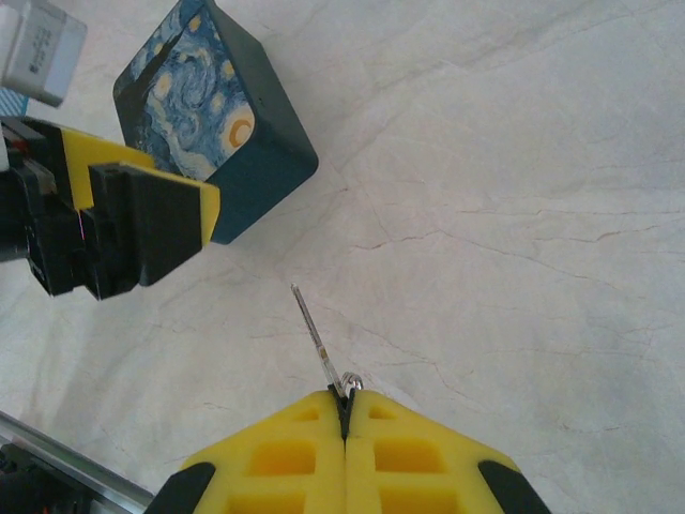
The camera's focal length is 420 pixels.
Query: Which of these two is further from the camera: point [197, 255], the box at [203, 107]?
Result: Between the box at [203, 107] and point [197, 255], the one that lies farther from the camera is point [197, 255].
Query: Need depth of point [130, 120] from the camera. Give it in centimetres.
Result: From the viewpoint of this photo, point [130, 120] is 36.1 centimetres away.
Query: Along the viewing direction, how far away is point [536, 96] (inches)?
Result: Seen from the camera, point [536, 96] lies at a depth of 10.2 inches.
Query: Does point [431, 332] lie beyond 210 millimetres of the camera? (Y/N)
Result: Y
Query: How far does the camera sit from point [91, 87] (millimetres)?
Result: Point [91, 87] has a depth from the camera of 568 millimetres.
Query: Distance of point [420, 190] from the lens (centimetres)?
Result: From the viewpoint of this photo, point [420, 190] is 29.1 centimetres away.
